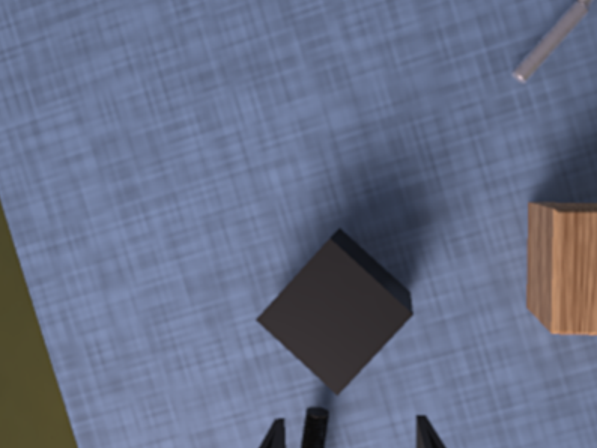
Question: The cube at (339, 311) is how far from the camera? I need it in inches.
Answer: Its depth is about 10.1in.

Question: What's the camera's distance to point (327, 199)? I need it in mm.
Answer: About 300mm from the camera.

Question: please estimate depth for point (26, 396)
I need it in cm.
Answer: 85.7cm from the camera.

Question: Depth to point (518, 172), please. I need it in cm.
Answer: It's about 28.4cm away.

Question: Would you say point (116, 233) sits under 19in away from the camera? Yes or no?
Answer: yes

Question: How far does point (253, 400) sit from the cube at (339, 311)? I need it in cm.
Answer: roughly 8.7cm

